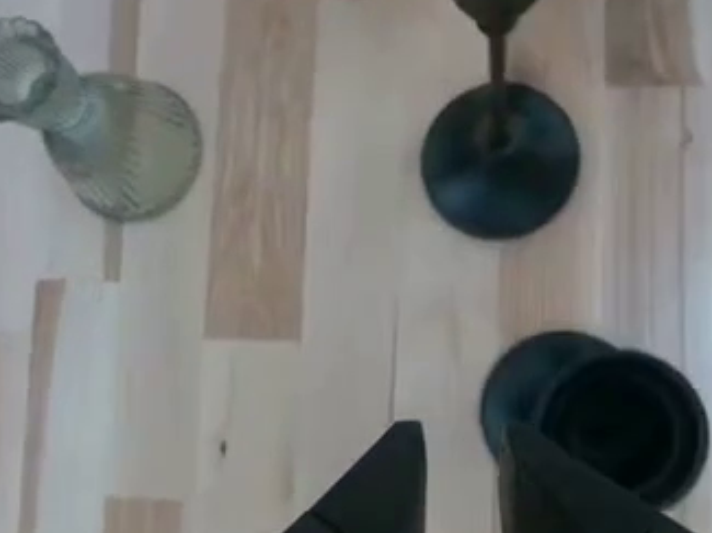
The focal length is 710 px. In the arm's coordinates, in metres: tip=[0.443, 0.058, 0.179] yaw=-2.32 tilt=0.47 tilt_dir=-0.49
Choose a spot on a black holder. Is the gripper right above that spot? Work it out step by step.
Black holder: at (498, 161)
Going straight down, the gripper lands at: (483, 421)
Error right in the image ≈ 0.008 m
Error up in the image ≈ 0.103 m
Image right, in the arm's axes = (cos(yaw), sin(yaw)) = (cos(-2.32), sin(-2.32)) = (-0.681, -0.732)
Image up, in the arm's axes = (-sin(yaw), cos(yaw)) = (0.732, -0.681)
Move = error right * image right + error up * image up = 0.008 * (-0.681, -0.732) + 0.103 * (0.732, -0.681) = (0.070, -0.076) m
New position = tip + move = (0.443, 0.058) + (0.070, -0.076) = (0.513, -0.018) m
Length of the move = sqrt(0.070^2 + (-0.076)^2) = 0.103 m
Lined up (within 0.02 m)? 0.103 >= 0.02, so no
